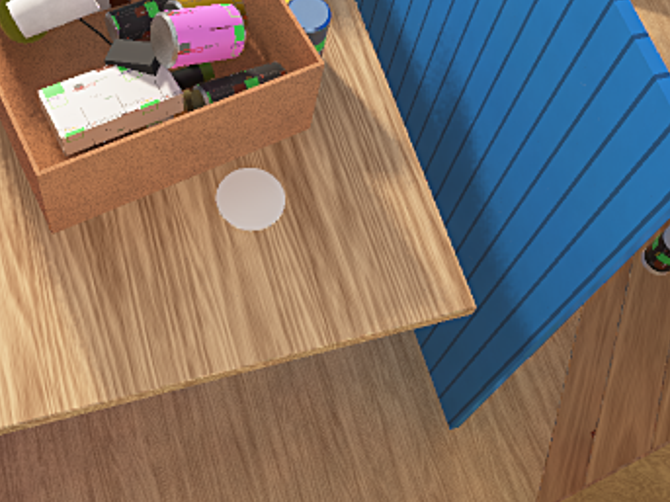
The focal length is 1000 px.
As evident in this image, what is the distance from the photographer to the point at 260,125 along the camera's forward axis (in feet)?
4.514

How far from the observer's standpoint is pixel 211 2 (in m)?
1.420

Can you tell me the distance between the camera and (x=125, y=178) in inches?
51.57

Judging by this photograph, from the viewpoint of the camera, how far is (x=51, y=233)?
1.342 metres

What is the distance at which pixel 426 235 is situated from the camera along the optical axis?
1422mm

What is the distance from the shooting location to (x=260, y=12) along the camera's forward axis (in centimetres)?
143.1
